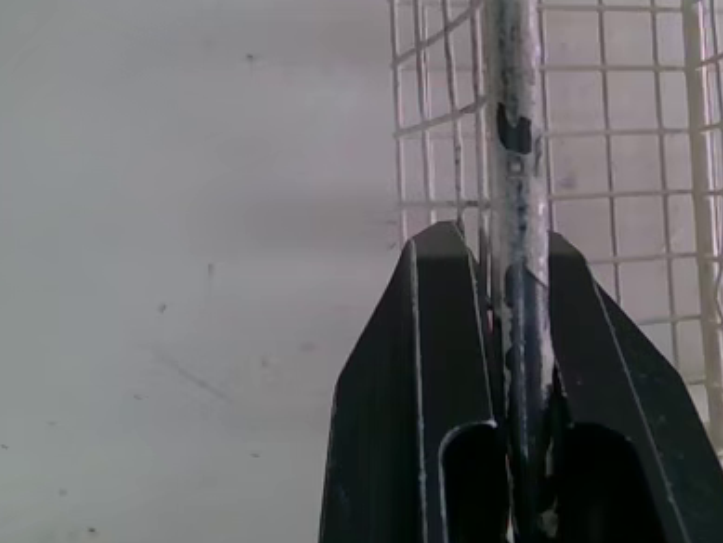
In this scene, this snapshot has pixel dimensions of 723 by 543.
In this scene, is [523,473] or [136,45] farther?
[136,45]

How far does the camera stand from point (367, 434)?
0.064 meters

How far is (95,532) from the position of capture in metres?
0.157

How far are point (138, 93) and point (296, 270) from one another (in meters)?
0.052

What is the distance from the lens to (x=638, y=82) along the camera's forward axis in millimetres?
170

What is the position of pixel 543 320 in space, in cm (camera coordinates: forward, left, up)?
(6.9, -1.8, -0.5)

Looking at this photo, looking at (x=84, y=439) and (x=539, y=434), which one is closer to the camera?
(x=539, y=434)

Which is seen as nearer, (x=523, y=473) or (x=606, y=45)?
(x=523, y=473)

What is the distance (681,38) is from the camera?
17.1 cm

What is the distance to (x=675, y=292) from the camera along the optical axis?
0.171m

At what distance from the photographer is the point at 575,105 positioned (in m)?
0.169

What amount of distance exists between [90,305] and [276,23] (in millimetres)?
74

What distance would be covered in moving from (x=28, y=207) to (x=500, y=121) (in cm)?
12.2

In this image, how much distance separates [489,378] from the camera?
6.6 cm

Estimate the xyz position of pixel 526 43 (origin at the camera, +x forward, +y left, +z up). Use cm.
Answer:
(6.4, -1.5, 2.1)

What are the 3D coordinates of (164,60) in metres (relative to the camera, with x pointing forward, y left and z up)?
(0.159, 0.043, 0.047)

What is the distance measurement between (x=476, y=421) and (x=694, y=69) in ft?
0.480

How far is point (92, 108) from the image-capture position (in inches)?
6.20

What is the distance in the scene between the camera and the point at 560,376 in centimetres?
6.7

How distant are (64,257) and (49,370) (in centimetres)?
2.4

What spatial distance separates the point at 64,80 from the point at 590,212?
122 millimetres
